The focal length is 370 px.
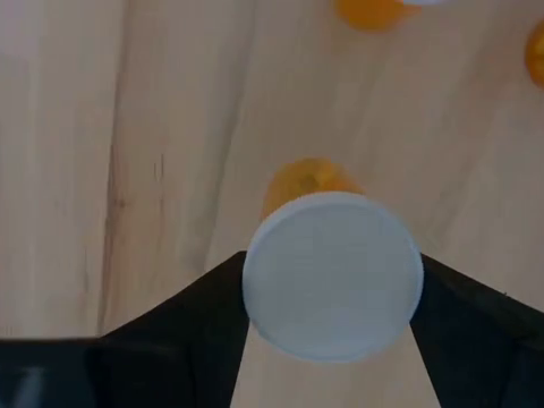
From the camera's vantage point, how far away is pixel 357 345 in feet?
0.299

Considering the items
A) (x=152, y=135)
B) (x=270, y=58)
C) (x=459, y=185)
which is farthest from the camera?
(x=152, y=135)

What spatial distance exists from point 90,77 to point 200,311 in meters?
0.197

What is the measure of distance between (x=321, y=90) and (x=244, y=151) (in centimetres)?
4.8

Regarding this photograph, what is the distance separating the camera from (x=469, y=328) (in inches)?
2.71

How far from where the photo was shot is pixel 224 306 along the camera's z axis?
0.077 m

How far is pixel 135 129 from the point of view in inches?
8.87

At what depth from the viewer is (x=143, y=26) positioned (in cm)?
21.0

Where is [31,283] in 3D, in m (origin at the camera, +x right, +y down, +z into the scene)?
(-0.159, 0.053, 0.252)

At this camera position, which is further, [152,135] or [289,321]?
[152,135]

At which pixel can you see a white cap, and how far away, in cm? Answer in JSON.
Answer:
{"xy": [331, 278], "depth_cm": 8.7}

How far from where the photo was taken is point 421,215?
20.7 cm

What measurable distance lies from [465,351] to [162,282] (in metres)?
0.215

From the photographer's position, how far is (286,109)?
0.591ft

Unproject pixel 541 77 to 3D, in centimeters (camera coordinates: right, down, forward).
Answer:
(13.6, -6.4, 17.6)

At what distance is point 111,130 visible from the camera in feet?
0.740

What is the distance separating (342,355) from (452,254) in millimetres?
163

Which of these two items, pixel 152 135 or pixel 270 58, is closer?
pixel 270 58
